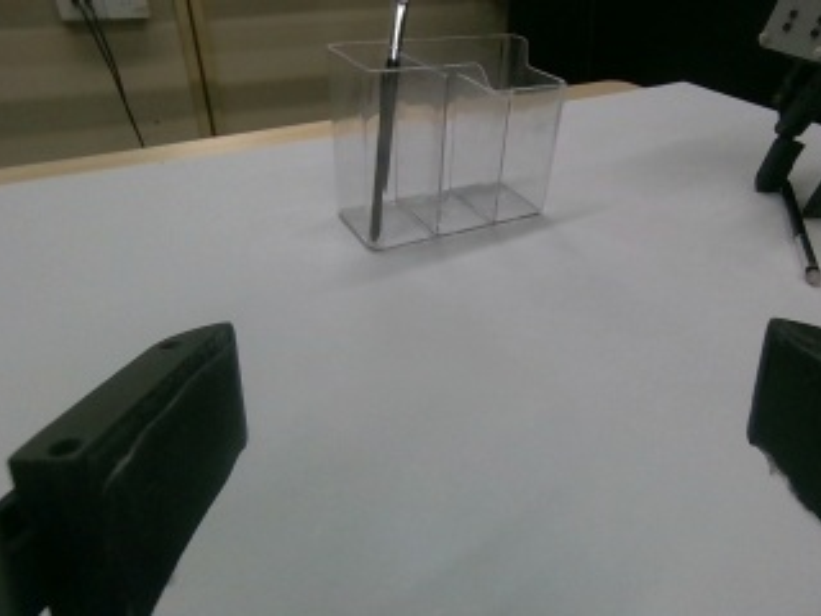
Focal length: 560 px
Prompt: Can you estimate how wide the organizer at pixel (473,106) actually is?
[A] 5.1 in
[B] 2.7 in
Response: A

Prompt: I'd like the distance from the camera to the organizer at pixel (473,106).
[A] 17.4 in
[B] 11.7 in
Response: B

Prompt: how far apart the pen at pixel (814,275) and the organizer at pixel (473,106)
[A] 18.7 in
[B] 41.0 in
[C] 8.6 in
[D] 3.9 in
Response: C

